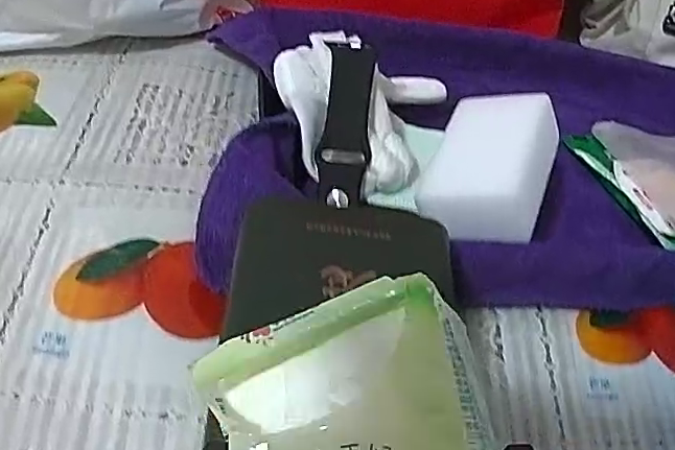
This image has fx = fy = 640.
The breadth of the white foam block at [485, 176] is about 5.3 cm.
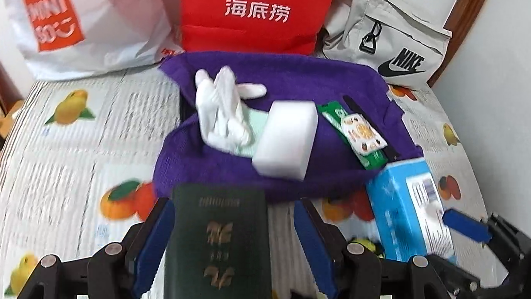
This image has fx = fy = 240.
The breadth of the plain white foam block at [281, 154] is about 5.3 cm.
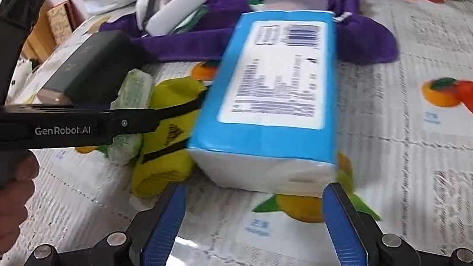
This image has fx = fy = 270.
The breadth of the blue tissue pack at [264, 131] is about 8.4 cm.
